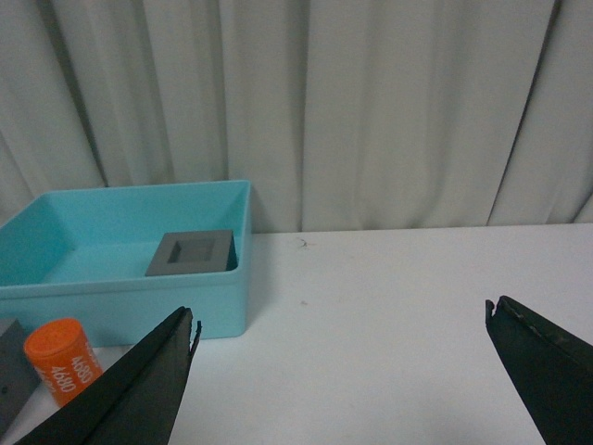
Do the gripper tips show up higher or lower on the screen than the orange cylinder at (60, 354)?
Higher.
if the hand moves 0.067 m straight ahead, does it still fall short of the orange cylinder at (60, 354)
Yes.
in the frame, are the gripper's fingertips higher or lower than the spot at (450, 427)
Higher.
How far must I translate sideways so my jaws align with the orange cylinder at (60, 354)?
Left by 0.21 m.
